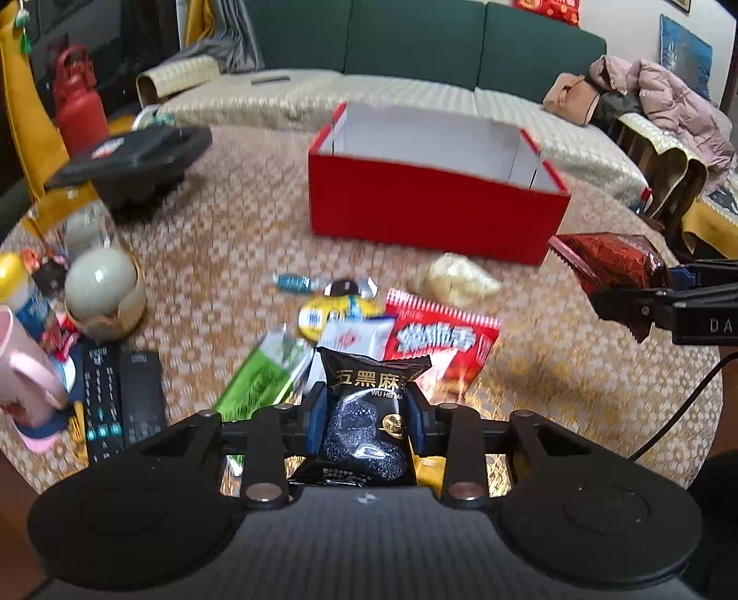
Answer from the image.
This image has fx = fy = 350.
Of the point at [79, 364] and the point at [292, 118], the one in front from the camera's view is the point at [79, 364].
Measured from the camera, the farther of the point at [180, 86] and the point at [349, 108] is the point at [180, 86].
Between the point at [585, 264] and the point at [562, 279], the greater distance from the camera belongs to the point at [562, 279].
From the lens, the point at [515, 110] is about 42 inches away.
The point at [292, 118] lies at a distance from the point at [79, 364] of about 42 inches.
